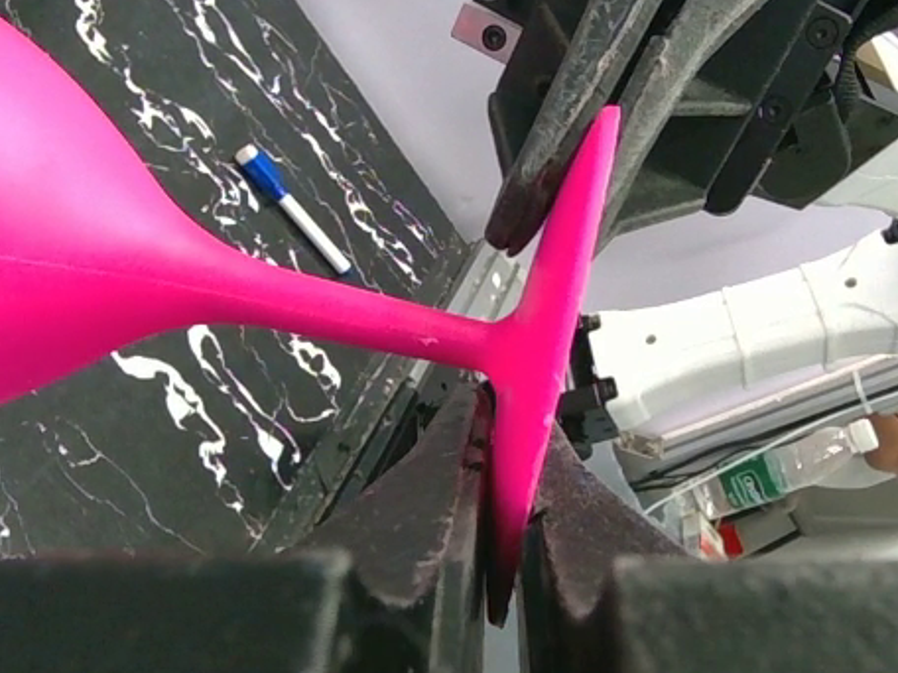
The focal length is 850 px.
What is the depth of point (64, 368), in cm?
12.2
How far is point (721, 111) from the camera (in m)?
0.175
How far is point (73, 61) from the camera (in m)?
0.472
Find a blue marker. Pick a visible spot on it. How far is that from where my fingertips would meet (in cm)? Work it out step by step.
Where the fingertips would meet: pixel (498, 403), depth ≈ 14.9 cm
Blue marker: pixel (253, 160), depth ≈ 55.5 cm
Forward = object depth - fingertip depth = 55.5 - 14.9 = 40.6 cm
Right of the fingertips ≈ -16.7 cm
Down from the fingertips ≈ -11.0 cm
Straight-line distance = √(forward² + right² + down²) = √(40.6² + (-16.7)² + (-11.0)²) = 45.3 cm
